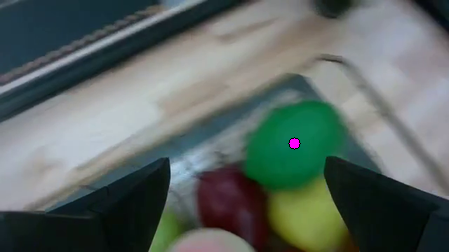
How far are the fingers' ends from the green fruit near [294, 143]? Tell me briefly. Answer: The distance separating the green fruit near [294, 143] from the fingertips is 7.0 cm.
